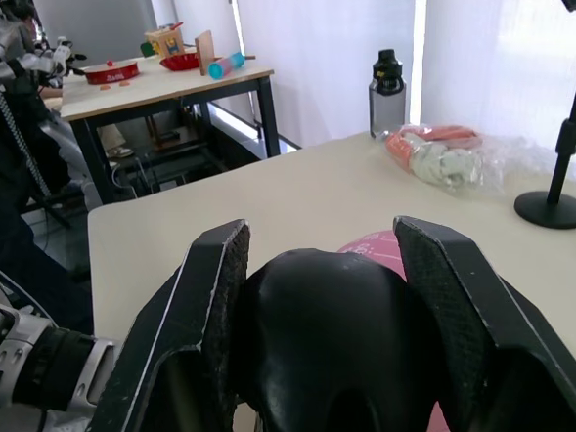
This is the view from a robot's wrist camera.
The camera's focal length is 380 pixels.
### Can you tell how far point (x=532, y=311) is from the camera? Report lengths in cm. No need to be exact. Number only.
6

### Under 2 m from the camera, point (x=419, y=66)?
Yes.

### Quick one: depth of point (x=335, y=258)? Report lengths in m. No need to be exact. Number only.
0.08

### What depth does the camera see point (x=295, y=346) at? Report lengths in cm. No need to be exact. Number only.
7

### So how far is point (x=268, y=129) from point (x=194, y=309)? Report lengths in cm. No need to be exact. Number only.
171

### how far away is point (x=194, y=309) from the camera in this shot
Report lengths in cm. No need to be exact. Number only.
6

